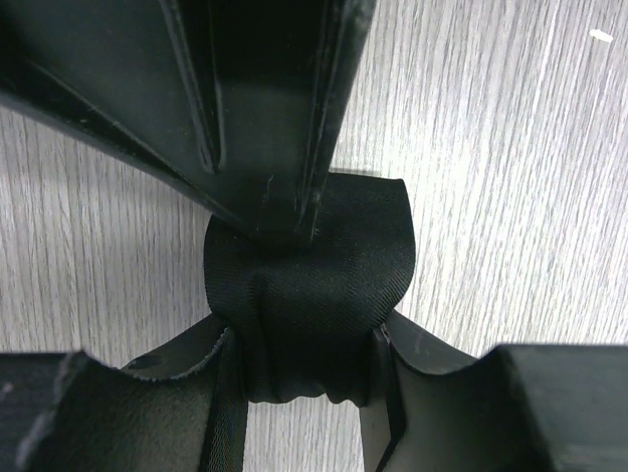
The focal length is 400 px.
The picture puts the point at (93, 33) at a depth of 0.059 meters.
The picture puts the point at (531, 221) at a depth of 0.153 meters.
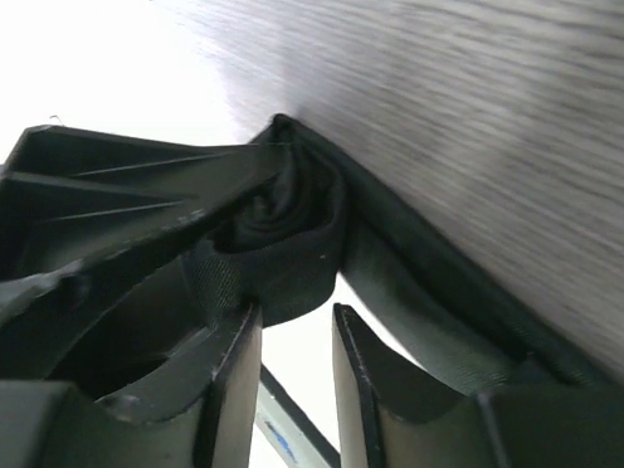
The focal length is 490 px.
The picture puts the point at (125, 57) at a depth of 0.283 meters.
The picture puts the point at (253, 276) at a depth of 0.139 meters.
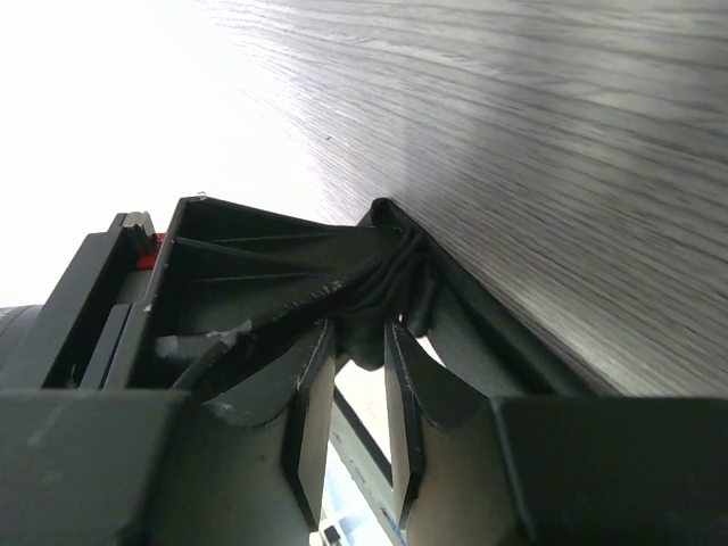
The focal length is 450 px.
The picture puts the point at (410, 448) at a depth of 0.069 meters.
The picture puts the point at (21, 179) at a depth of 0.622 meters.
